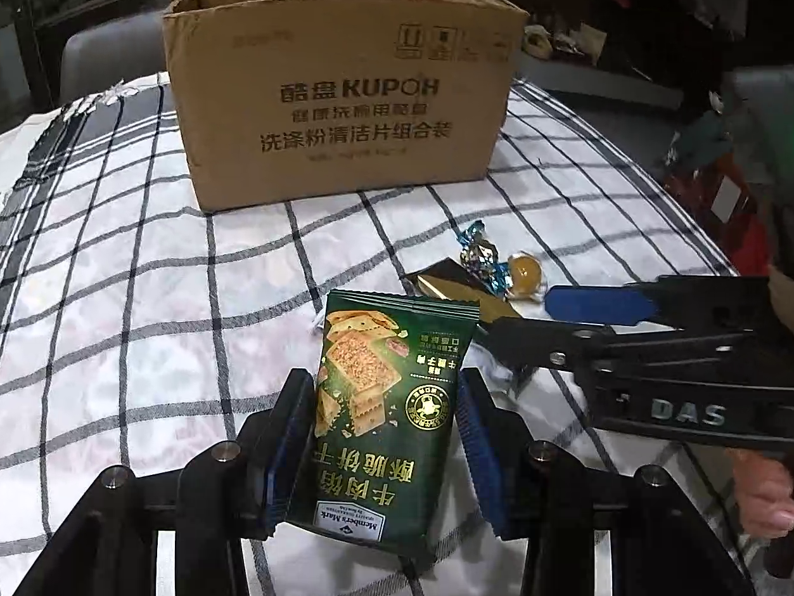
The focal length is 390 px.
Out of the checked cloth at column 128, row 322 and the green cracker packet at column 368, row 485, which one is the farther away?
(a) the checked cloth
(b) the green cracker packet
(a)
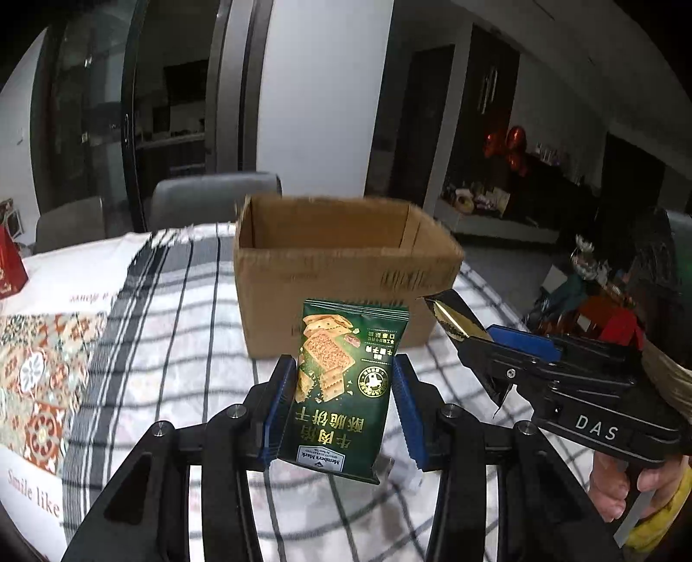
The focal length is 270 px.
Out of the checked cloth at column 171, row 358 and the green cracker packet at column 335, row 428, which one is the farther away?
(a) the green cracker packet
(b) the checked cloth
(b)
